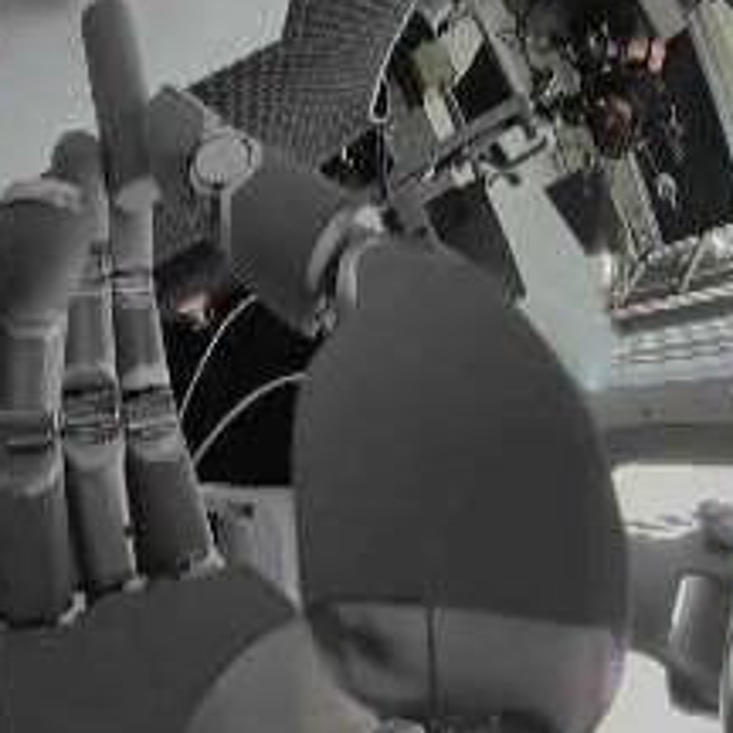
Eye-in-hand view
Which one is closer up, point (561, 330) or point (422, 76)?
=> Point (422, 76).
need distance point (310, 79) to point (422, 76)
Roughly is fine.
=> 104 cm.
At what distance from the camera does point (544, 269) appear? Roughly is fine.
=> 336 cm.
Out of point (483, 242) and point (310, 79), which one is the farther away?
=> Point (483, 242).
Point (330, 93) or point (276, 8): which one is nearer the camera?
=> Point (276, 8).
